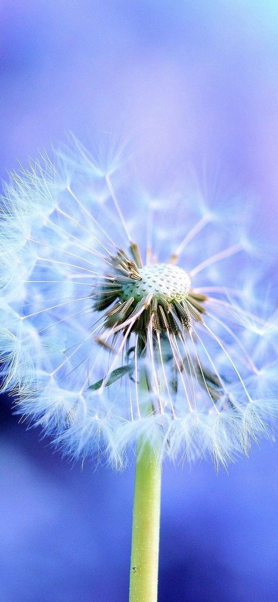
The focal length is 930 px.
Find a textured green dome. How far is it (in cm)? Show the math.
Position in the image: (158, 283)
Edge pixels: (122, 287), (189, 280)
Span in pixels = √((189 − 122)² + (287 − 280)²) = 67 px
Physical span ≈ 1.1 cm
Distance = focal length × physical span ÷ span in pixels = 930 × 1.1 ÷ 67 = 15.3 cm
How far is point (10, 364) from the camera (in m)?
0.148
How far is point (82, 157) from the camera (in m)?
0.162
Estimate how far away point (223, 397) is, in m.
0.146
